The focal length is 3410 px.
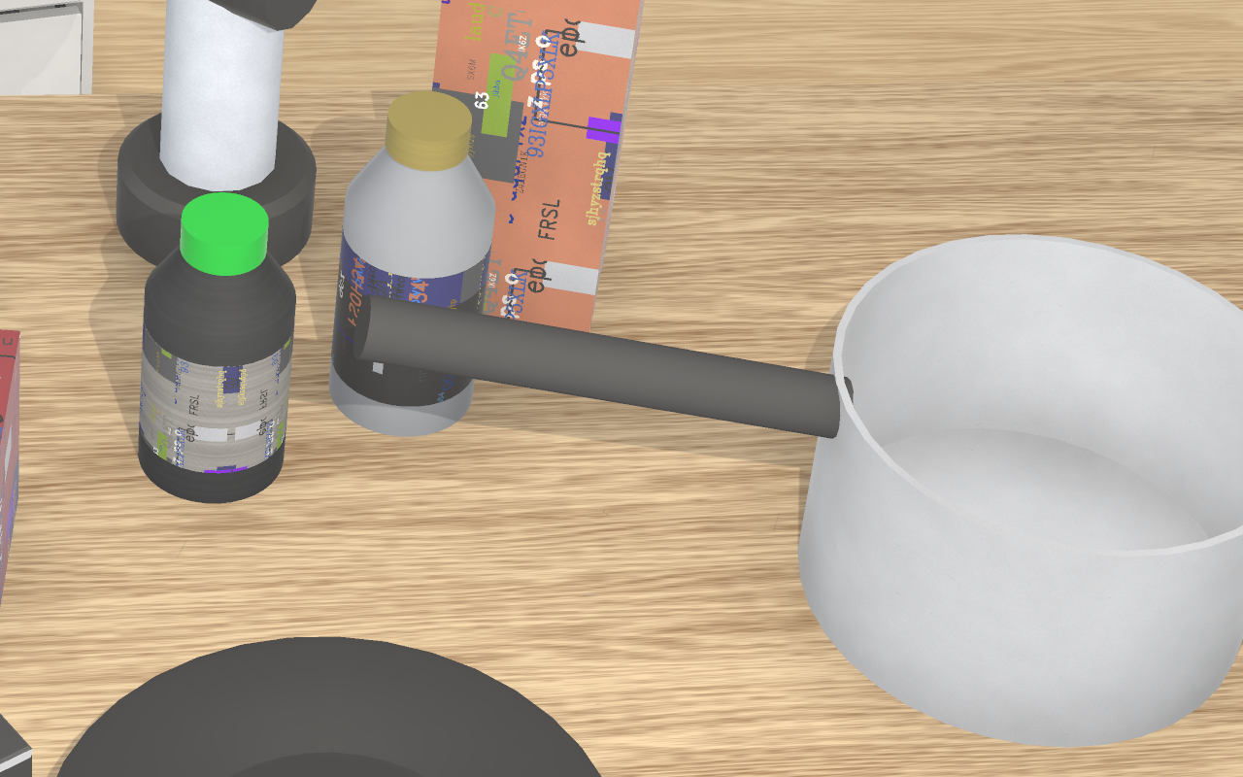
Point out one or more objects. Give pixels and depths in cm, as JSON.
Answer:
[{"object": "pot", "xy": [998, 427], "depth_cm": 130.6}]

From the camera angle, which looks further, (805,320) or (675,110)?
(675,110)

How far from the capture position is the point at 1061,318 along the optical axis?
50.07 inches

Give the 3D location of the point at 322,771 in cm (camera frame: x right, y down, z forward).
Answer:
(-9.9, 12.7, 113.2)

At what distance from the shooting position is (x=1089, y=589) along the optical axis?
113.5 centimetres

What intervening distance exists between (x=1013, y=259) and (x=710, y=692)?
202mm

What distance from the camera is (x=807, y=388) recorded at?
1.169 metres

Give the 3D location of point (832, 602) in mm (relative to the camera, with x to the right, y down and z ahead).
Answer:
(75, 76, 1205)

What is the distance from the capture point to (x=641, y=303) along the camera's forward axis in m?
1.344

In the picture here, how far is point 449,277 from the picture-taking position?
122.2cm

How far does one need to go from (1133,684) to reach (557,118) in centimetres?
29.5

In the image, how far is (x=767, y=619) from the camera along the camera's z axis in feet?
3.998

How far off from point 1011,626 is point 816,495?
0.095m

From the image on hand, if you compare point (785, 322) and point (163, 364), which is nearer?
point (163, 364)

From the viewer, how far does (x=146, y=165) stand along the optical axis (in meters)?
1.315

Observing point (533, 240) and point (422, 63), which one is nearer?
point (533, 240)

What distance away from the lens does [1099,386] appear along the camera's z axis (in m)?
1.286

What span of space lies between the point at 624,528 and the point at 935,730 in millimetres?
140
